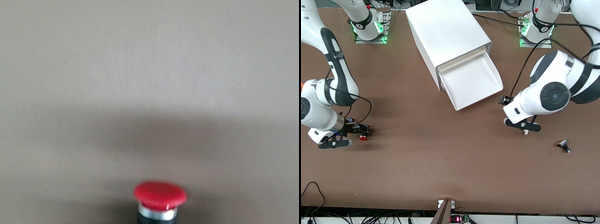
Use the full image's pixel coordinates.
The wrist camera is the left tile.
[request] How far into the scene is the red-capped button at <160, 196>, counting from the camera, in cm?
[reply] 21.3 cm
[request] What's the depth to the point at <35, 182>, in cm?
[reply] 24.7 cm
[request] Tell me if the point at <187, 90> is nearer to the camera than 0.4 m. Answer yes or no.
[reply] Yes
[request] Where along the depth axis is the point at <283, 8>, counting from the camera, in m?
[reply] 0.224 m
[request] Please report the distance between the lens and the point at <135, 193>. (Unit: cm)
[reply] 21.6 cm
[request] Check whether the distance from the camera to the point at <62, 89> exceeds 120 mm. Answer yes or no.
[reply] Yes
